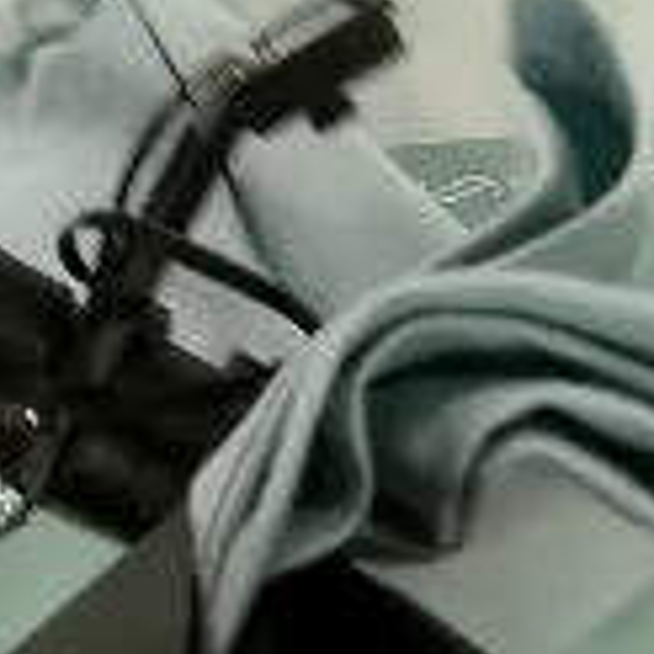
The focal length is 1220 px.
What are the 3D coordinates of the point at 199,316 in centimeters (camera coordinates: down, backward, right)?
(-0.4, -49.2, -5.2)

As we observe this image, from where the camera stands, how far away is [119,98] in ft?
1.755

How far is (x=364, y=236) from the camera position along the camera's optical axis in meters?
0.454

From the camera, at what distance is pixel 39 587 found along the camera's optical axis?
52.4 cm

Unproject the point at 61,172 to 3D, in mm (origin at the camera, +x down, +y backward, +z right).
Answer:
(-70, -544, -121)

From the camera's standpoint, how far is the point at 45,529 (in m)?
0.526

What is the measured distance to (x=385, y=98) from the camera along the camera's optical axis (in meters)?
0.482

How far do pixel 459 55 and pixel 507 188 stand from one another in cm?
5.7

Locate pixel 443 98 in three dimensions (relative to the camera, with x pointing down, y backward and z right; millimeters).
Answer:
(-88, -471, 45)

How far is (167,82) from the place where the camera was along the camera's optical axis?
524 mm

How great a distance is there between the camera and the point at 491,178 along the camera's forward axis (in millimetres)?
459

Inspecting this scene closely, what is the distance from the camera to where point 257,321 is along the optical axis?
480mm

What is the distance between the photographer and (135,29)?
532mm
